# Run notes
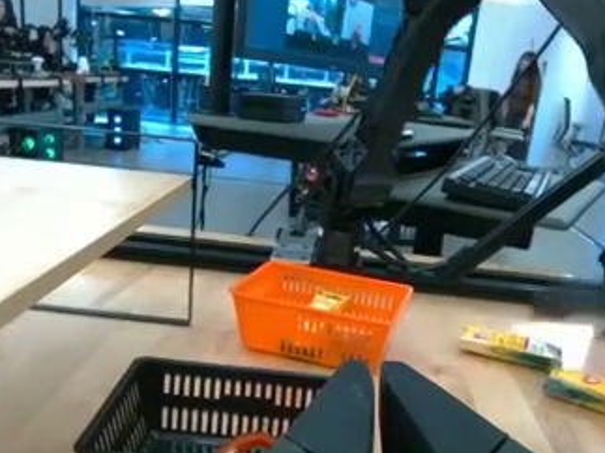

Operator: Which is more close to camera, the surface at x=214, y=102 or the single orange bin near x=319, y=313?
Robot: I'd say the single orange bin near x=319, y=313.
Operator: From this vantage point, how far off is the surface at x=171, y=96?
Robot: The surface at x=171, y=96 sits about 412.8 cm away.
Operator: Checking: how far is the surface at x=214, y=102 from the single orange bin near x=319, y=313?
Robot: About 84.2 cm.
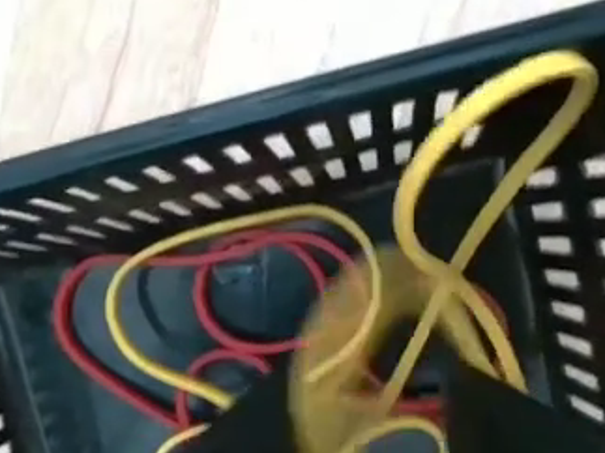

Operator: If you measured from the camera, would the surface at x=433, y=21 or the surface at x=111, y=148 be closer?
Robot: The surface at x=111, y=148, I think.
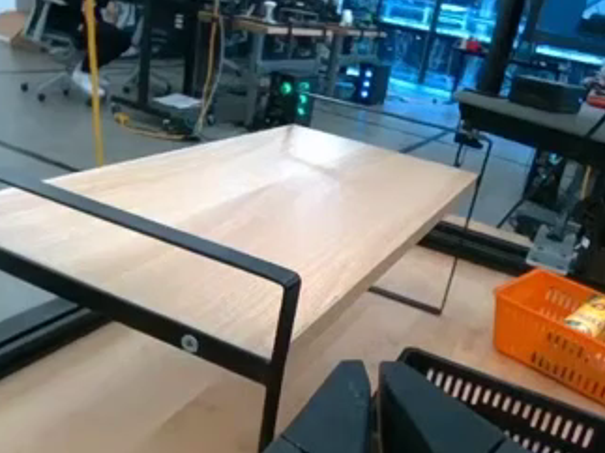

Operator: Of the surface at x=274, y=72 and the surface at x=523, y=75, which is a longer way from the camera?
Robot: Probably the surface at x=274, y=72.
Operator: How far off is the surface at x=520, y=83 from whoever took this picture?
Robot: 122.7 cm.
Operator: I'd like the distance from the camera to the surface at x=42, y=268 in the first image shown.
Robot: That's 29.8 cm.
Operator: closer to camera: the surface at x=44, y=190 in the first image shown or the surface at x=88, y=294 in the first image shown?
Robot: Closer: the surface at x=44, y=190 in the first image shown
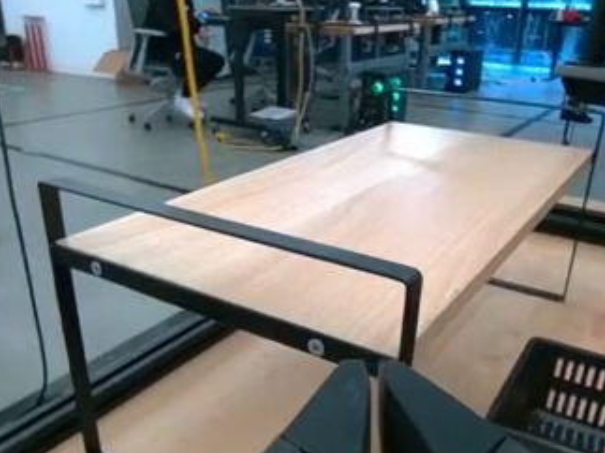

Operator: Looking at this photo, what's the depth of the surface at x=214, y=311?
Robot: 27.3 cm, roughly.
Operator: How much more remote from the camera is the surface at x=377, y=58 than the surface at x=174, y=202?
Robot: 386.6 cm farther.
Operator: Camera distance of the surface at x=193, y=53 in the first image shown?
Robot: I'd estimate 411.4 cm.
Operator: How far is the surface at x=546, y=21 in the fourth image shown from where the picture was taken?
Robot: Close to 401.9 cm.
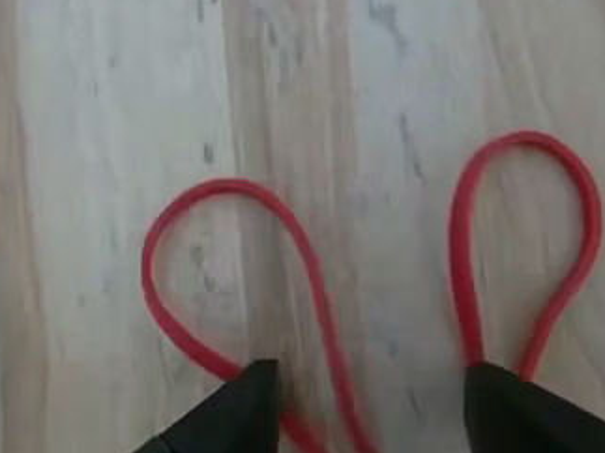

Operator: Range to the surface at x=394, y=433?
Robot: It's 11.7 cm away.
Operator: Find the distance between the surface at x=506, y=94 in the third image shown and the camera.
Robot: The depth is 124.5 cm.
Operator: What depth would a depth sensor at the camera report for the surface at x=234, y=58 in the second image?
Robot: Looks like 15.2 cm.
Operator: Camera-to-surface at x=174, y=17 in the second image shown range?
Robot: Roughly 15.3 cm from the viewpoint.
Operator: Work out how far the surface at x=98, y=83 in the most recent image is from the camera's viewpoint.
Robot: 12.1 cm.
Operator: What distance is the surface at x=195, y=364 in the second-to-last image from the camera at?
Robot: It's about 48.6 cm away.
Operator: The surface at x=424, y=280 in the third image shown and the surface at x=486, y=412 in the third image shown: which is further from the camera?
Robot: That's the surface at x=424, y=280 in the third image shown.
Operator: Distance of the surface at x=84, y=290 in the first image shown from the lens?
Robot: I'd estimate 67.1 cm.
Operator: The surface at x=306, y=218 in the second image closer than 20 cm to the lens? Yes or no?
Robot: Yes.
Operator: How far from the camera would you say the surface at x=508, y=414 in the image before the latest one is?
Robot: The camera is 36.7 cm from the surface at x=508, y=414 in the image before the latest one.
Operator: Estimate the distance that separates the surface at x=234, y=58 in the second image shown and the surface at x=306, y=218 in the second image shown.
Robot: That's roughly 4.9 cm.
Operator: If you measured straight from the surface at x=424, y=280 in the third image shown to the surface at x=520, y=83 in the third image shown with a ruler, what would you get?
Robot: Best guess: 68.7 cm.
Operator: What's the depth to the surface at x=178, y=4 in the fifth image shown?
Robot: Somewhere near 12.2 cm.
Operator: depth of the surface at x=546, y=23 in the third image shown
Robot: About 111.9 cm.
